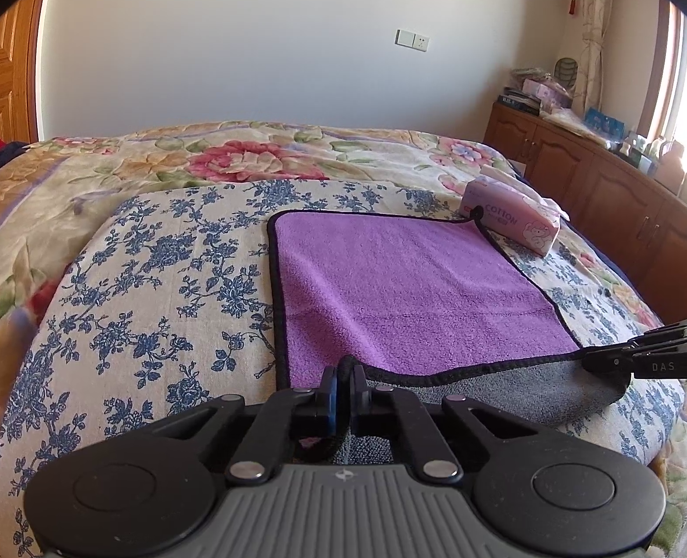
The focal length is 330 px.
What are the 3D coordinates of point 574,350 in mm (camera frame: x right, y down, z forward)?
(218, 64, 247)

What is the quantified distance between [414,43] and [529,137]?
73.1 centimetres

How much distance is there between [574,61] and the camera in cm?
121.4

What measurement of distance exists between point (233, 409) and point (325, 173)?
55.1 centimetres

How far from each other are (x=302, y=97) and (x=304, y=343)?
4.819 feet

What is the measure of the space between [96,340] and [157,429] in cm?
17.2

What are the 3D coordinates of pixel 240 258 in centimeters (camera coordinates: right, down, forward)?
(-9.3, -1.9, 28.7)

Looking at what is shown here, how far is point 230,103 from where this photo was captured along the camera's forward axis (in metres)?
1.290

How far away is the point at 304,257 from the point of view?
295 millimetres

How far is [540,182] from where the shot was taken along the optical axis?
1.297 metres

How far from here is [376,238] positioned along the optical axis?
0.349 m

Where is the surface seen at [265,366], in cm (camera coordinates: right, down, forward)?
(-4.8, 5.4, 19.4)

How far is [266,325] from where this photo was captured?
0.736 feet

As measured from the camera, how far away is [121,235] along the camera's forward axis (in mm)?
294

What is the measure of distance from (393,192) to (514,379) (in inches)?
13.49

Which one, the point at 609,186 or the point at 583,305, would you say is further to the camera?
the point at 609,186

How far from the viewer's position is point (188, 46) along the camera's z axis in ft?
3.471

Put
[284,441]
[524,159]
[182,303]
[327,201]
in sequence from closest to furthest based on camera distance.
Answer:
[284,441] → [182,303] → [327,201] → [524,159]

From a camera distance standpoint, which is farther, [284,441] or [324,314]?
[324,314]

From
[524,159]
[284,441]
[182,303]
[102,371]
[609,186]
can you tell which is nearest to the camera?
[284,441]

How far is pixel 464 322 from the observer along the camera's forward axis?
0.254 metres

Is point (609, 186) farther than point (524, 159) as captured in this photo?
No
